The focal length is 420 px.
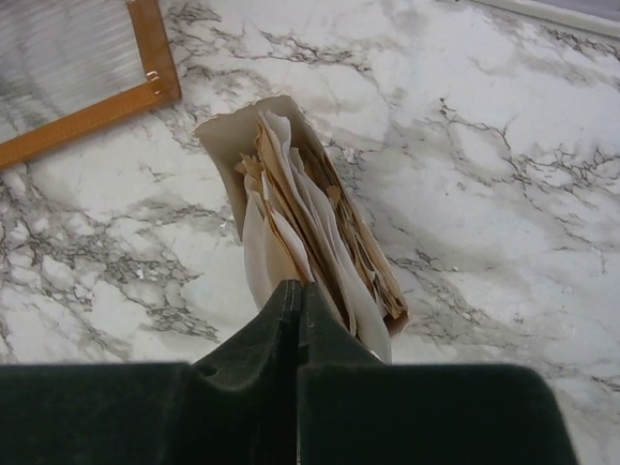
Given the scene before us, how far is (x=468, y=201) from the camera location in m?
0.32

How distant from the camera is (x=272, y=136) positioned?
18.4 cm

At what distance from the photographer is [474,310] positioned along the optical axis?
0.31 m

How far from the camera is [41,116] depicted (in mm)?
398

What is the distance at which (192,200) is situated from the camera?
0.36 meters

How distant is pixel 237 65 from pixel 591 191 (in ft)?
0.98

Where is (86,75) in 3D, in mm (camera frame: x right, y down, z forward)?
(-208, -146, 392)

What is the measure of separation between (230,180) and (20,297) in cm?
29.8

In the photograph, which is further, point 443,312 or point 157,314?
point 157,314

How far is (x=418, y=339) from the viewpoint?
31.5cm

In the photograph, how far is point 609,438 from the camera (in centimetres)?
28.4

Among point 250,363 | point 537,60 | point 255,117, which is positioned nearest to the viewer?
point 250,363

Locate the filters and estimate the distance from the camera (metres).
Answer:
[299,206], 0.175 metres

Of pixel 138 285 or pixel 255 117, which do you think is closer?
pixel 255 117

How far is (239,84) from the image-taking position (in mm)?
362

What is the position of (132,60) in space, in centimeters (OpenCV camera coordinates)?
(-16.2, -15.6, 38.3)

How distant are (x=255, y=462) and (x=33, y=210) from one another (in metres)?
0.42

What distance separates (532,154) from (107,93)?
1.204 feet
